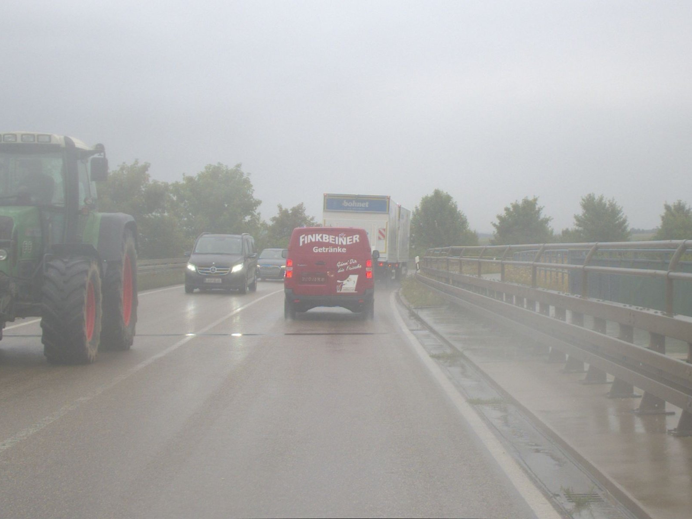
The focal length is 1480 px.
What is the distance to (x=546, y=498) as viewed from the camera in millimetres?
8469

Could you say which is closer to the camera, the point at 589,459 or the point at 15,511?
the point at 15,511

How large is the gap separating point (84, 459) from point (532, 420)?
4.27 m

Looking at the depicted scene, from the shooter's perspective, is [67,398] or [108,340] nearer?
[67,398]

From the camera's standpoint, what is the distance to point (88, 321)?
729 inches

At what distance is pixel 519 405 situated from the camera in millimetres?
13727

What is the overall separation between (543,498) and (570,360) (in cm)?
873

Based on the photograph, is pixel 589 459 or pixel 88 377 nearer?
pixel 589 459

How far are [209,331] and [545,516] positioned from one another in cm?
1668

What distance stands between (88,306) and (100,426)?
7035 mm

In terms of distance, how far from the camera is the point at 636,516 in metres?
8.04

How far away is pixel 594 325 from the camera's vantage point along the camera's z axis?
622 inches

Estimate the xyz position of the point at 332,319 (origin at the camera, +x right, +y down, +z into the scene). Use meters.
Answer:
(-0.27, 1.18, 29.38)

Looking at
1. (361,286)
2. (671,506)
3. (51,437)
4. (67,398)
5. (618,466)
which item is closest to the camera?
(671,506)

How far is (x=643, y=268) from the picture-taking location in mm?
26261

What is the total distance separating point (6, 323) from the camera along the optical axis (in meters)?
21.3

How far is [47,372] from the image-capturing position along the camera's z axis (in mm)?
16717

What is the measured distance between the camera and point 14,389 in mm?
14689

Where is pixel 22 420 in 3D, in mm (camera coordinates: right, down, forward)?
(-2623, 1296, 12027)

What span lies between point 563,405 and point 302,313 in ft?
55.1

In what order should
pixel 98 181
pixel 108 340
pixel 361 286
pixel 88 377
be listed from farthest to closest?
1. pixel 361 286
2. pixel 98 181
3. pixel 108 340
4. pixel 88 377

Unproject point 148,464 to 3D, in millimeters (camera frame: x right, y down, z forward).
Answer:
(-1306, 1347, 9820)

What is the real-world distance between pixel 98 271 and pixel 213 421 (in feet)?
22.9
